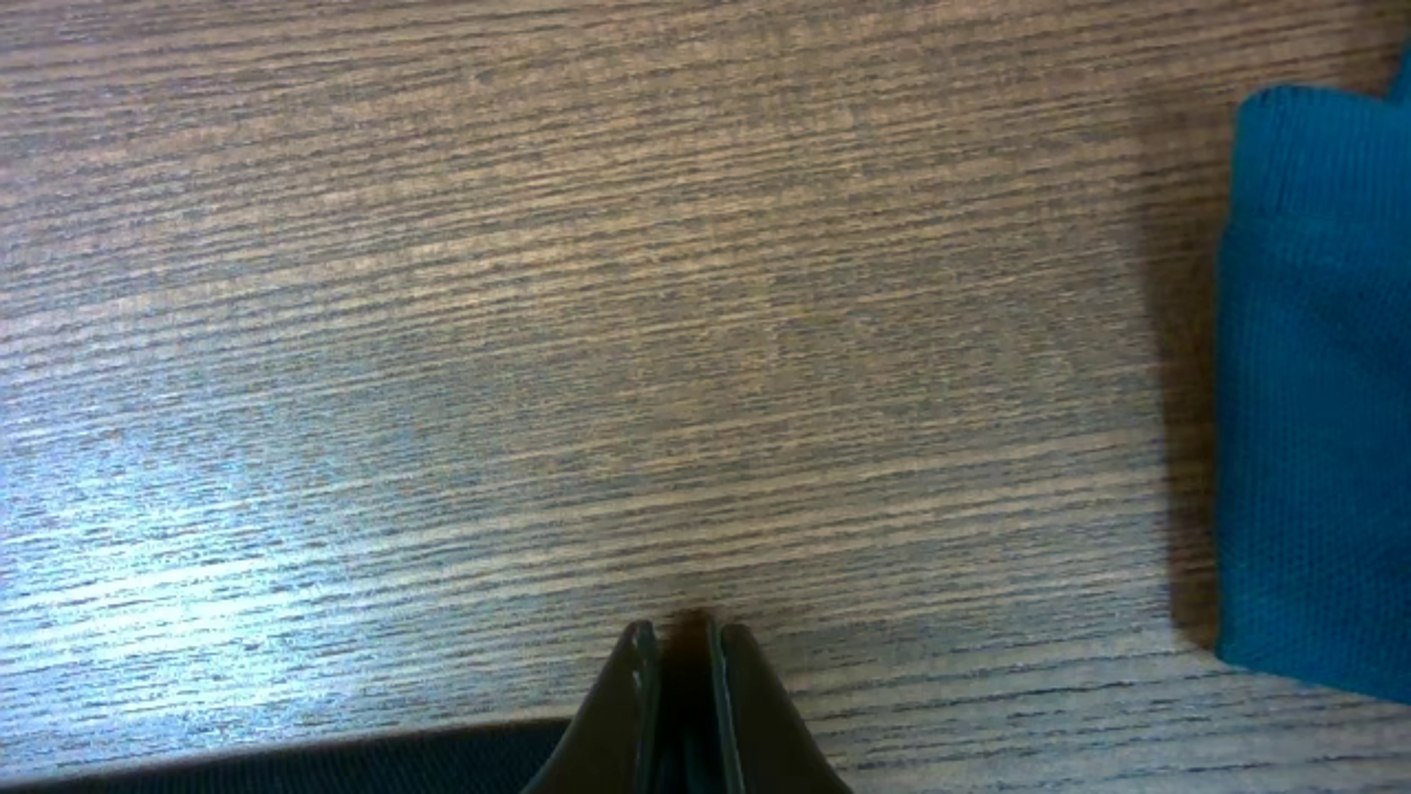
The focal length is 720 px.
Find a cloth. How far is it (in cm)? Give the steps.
Location: (1315, 245)
Edges: (1313, 89), (1313, 680)
Span in the image = 680 - 89 = 591 px
Actual span ≈ 7.8 cm
Distance from the camera = focal length * actual span / span in the image = 720 * 7.8 / 591 = 9.5 cm
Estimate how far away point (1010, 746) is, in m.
0.097
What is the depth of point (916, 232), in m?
0.110
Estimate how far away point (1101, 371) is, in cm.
10.5
